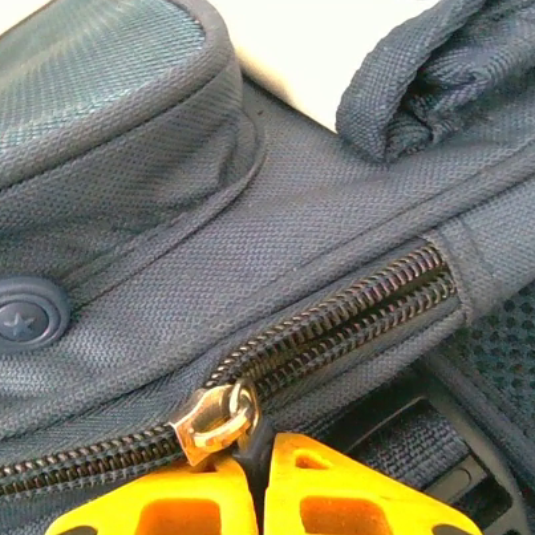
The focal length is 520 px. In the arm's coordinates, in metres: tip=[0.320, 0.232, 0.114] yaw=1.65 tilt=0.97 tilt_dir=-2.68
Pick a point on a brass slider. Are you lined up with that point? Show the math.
Brass slider: pixel (214, 422)
Spot straight below the gripper: (275, 476)
Error right in the image ≈ 0.002 m
Error up in the image ≈ 0.007 m
Image right, in the arm's axes = (cos(yaw), sin(yaw)) = (cos(1.65), sin(1.65)) = (-0.079, 0.997)
Image up, in the arm's axes = (-sin(yaw), cos(yaw)) = (-0.997, -0.079)
Move = error right × image right + error up × image up = 0.002 × (-0.079, 0.997) + 0.007 × (-0.997, -0.079) = (-0.007, 0.001) m
New position = tip + move = (0.320, 0.232) + (-0.007, 0.001) = (0.313, 0.233) m
Distance to move = √((-0.007)² + 0.001²) = 0.007 m
Lined up (within 0.02 m)? 0.007 < 0.02, so yes
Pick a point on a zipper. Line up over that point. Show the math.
Zipper: pixel (360, 313)
Spot straight below the gripper: (275, 476)
Error right in the image ≈ 0.019 m
Error up in the image ≈ 0.027 m
Image right, in the arm's axes = (cos(yaw), sin(yaw)) = (cos(1.65), sin(1.65)) = (-0.079, 0.997)
Image up, in the arm's axes = (-sin(yaw), cos(yaw)) = (-0.997, -0.079)
Move = error right × image right + error up × image up = 0.019 × (-0.079, 0.997) + 0.027 × (-0.997, -0.079) = (-0.028, 0.017) m
New position = tip + move = (0.320, 0.232) + (-0.028, 0.017) = (0.292, 0.249) m
Distance to move = √((-0.028)² + 0.017²) = 0.033 m
Lined up already (within 0.02 m)? 0.033 ≥ 0.02, so no
